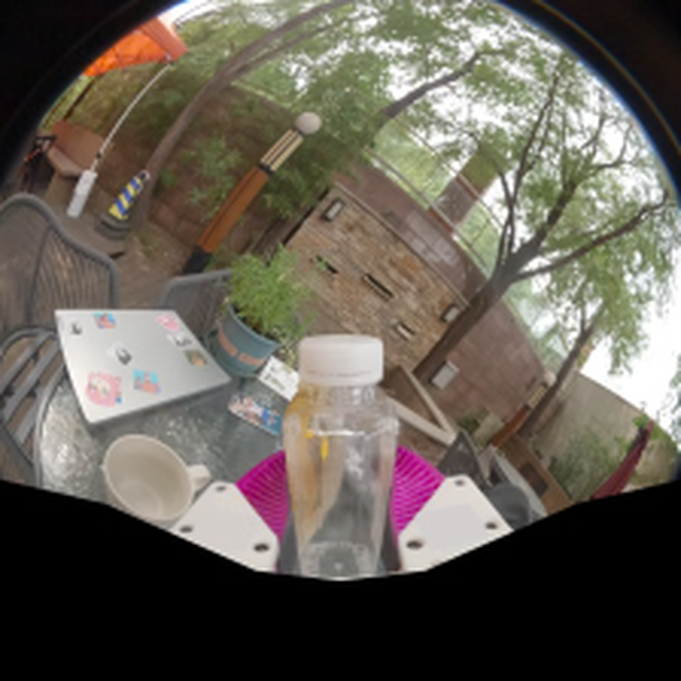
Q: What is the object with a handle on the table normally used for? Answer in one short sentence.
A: It is a mug, used for drinking beverages such as coffee or tea.
Q: Which one's nearer, pixel x=402, y=396 or pixel x=424, y=408?
A: Pixel x=424, y=408.
Q: Is the distance from the camera to the white cup at x=147, y=472 greater than the distance to the silver laptop at x=138, y=357?
A: No.
Q: What's the distance from my viewpoint to pixel x=338, y=266? No need to be exact.
A: About 3.3 meters.
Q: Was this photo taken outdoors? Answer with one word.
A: Yes
Q: Depth reading at the potted plant at x=269, y=299? No need to be exact.
A: About 0.5 meters.
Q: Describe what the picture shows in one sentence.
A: A gripper holds a clear plastic bottle with a white cap near an outdoor glass table with a sticker-covered laptop, a mug and a potted plant, with trees and a wall behind.
